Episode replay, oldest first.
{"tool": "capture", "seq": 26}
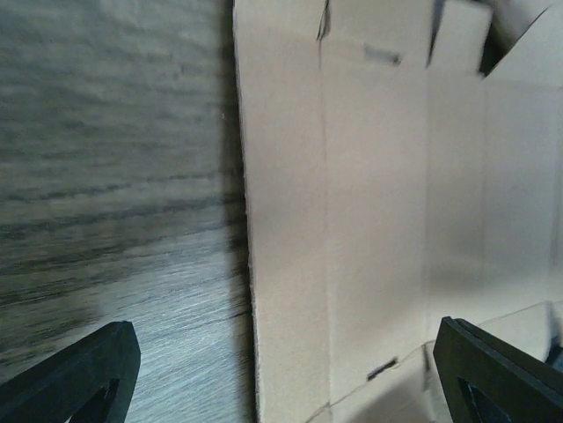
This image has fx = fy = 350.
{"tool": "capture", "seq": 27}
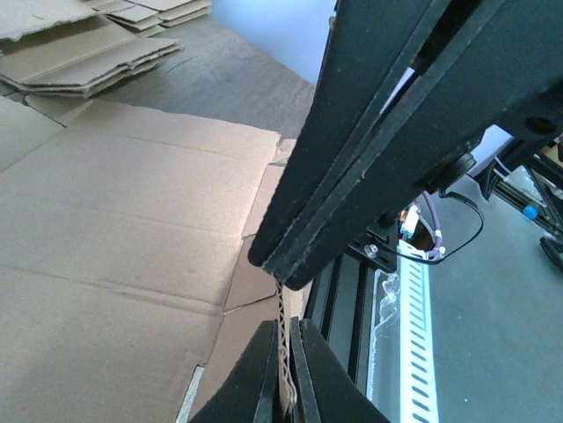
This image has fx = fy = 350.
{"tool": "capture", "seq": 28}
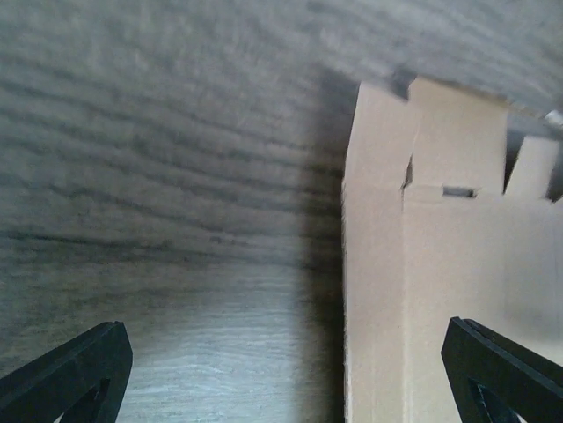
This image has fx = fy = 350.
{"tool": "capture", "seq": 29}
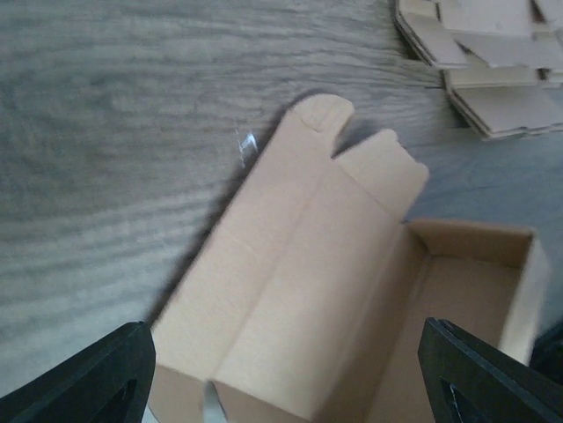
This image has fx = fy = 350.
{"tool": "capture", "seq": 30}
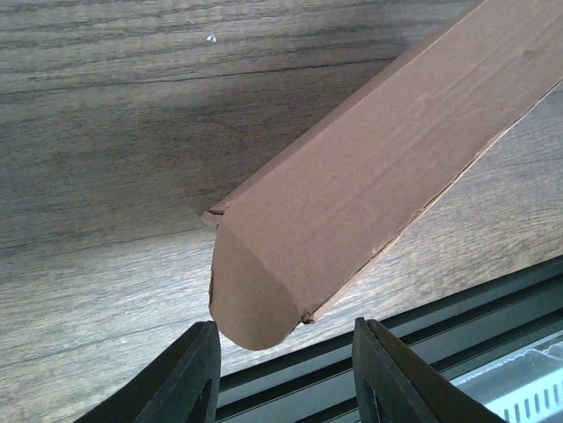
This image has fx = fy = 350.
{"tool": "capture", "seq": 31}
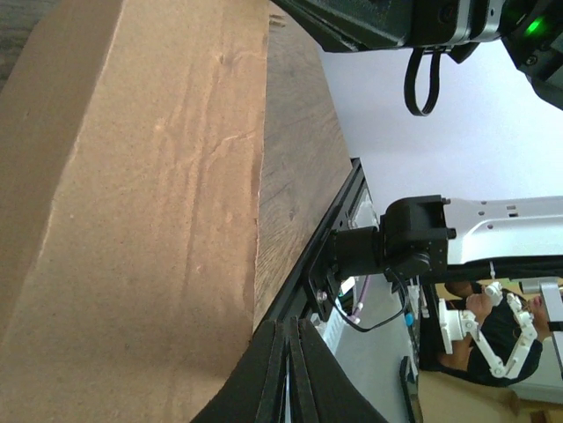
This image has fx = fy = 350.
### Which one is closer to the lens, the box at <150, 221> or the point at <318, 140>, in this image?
the box at <150, 221>

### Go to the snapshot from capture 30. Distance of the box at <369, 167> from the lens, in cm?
10.9cm

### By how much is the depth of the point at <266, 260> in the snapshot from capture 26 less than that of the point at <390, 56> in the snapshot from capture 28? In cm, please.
3.2cm

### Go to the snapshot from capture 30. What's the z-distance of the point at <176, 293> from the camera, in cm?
20.3cm

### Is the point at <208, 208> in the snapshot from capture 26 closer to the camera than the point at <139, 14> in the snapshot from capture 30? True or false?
true

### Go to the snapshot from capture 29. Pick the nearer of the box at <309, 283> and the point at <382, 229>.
the box at <309, 283>

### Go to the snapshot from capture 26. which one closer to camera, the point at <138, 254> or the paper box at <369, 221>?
the point at <138, 254>

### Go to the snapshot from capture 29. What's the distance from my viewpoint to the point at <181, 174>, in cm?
20.4cm

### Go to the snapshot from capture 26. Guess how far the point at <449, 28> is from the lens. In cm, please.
22.6cm

